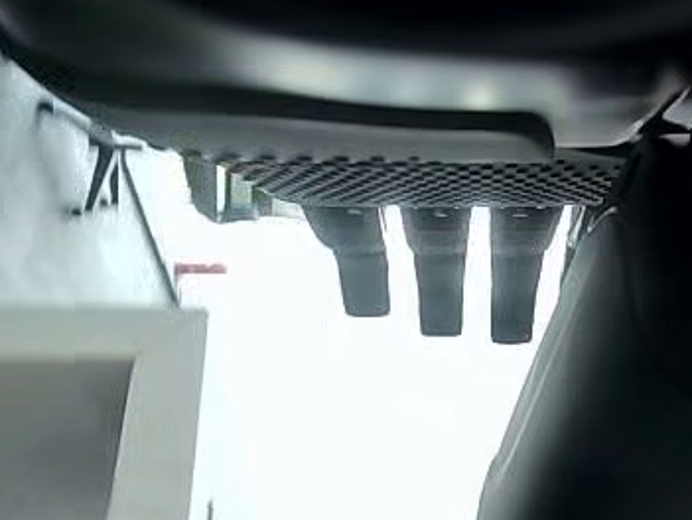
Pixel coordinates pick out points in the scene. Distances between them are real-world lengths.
I want to know how far point (574,298) is from point (275,129).
Answer: 3.8 cm.
Where along the depth axis is point (275,129), counting from the camera?
Answer: 7.0 cm.
Give me the range from the camera to point (493,127).
Answer: 6.4 cm.
Given point (655,509) and point (442,178), return the one closer to the camera.
Answer: Point (655,509).
i need the depth for point (235,166)
Answer: 9.0 cm.
How far is it from point (493,127) over to point (442,178)?
Answer: 2.3 cm.
How far away from the viewer does point (574,298) sit?
Answer: 6.1 cm.
distance from camera to point (99,40)?
Answer: 6.3 cm.
